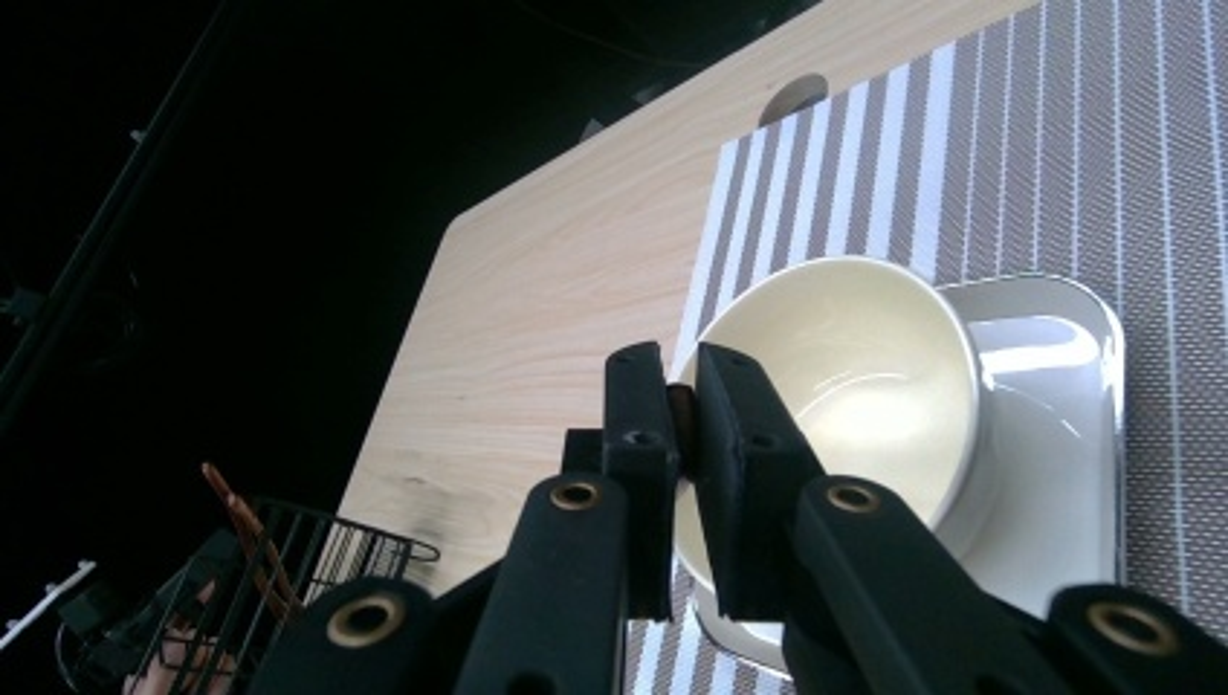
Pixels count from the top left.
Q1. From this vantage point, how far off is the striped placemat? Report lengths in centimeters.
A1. Roughly 24.1 cm from the viewpoint.

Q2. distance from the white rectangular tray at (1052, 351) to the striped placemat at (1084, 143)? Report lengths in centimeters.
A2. Just about 8.8 cm.

